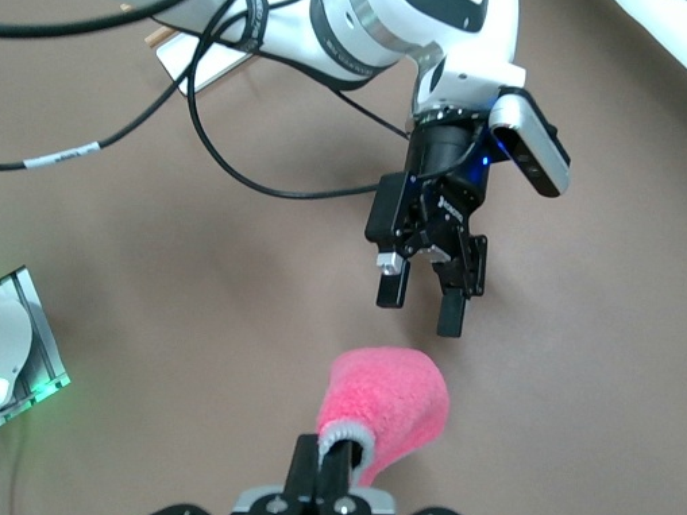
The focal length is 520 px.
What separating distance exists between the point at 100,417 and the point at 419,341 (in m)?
0.426

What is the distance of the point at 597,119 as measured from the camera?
710 millimetres

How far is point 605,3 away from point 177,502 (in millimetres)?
911

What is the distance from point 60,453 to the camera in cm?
67.4

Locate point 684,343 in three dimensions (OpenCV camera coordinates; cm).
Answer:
(40.2, 10.1, 59.3)

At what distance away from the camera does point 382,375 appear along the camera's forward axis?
0.183m

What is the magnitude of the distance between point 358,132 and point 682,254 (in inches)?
17.93

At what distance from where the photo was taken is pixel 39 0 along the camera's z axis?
0.966 meters

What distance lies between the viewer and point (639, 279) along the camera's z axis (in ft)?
2.057

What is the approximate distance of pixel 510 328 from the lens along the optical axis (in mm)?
633

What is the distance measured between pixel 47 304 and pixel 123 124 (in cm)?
30.0

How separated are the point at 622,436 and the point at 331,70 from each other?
505 millimetres

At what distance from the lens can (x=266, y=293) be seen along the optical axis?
0.703 meters

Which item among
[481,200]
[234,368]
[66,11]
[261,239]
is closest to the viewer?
[481,200]

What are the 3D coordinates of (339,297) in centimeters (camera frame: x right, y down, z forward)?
(-0.5, 5.2, 68.4)

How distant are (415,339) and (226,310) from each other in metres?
0.255

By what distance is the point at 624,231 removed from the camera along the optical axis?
2.135ft

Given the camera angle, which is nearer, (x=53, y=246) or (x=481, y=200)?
(x=481, y=200)

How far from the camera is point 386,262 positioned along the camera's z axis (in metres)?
0.471

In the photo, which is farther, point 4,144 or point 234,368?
point 4,144

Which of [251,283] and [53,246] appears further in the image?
[53,246]

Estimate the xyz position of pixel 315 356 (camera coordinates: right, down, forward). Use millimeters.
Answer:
(-36, 126, 662)

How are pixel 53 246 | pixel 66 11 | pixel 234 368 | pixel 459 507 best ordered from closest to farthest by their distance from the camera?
pixel 459 507, pixel 234 368, pixel 53 246, pixel 66 11
